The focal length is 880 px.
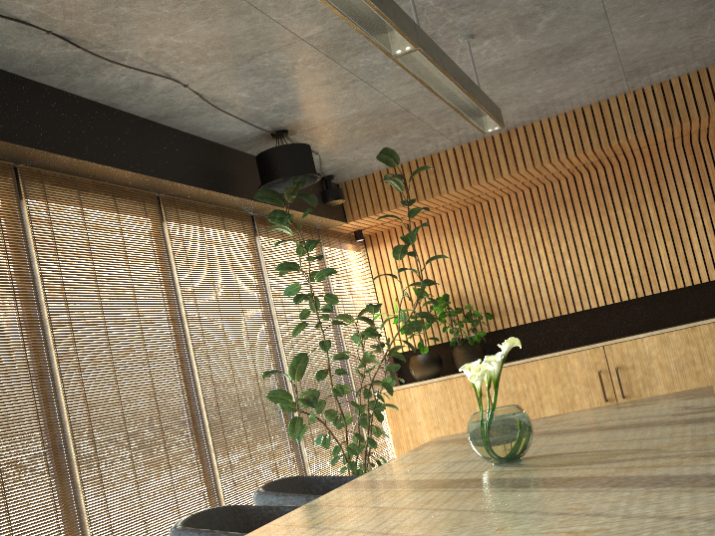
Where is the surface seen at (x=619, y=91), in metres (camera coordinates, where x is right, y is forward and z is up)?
(2.40, 8.27, 1.62)

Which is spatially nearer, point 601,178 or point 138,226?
point 138,226

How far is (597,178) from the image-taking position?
9541 mm

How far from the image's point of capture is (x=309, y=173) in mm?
6874

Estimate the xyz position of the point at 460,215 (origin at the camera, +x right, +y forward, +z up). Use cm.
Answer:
(116, 1005, 59)

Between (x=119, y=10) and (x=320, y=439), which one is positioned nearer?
(x=119, y=10)

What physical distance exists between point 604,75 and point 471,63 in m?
1.69

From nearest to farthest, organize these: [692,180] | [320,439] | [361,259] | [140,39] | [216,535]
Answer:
[216,535] < [140,39] < [320,439] < [692,180] < [361,259]

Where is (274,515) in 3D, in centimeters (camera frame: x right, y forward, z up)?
(-44, 466, -132)

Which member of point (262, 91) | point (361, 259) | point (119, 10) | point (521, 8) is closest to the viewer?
point (119, 10)

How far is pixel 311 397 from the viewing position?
699cm

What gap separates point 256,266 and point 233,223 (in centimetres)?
44

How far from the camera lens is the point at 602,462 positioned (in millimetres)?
3337

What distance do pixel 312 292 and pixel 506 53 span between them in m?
2.57

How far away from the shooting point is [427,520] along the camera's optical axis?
291cm

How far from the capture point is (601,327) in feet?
31.7

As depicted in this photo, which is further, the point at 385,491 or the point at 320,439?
the point at 320,439

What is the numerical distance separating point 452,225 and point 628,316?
84.9 inches

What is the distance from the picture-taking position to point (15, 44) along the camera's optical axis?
4.56m

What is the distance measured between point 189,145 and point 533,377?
14.6 feet

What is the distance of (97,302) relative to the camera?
17.9 feet

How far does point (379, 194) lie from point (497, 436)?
18.2ft

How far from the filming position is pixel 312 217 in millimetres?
8616
